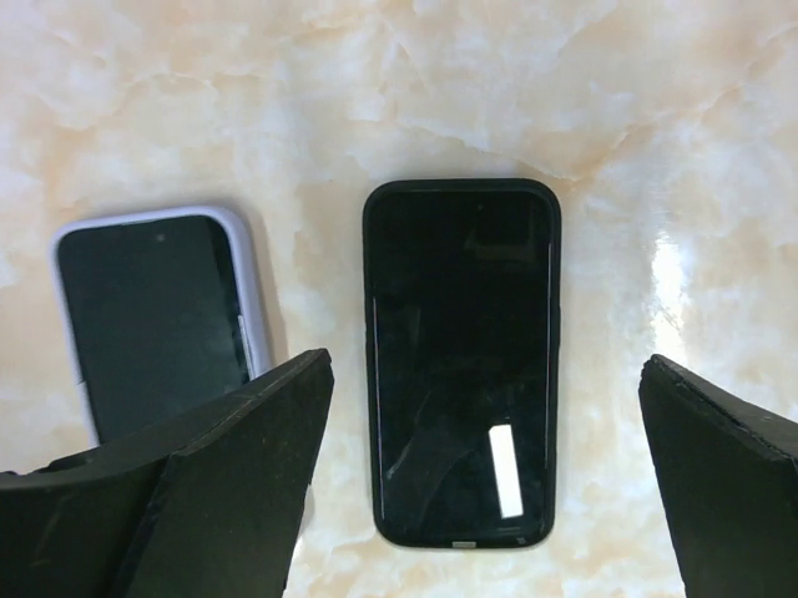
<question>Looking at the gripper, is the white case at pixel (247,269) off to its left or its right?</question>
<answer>Left</answer>
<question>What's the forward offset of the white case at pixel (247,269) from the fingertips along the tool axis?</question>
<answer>6.2cm</answer>
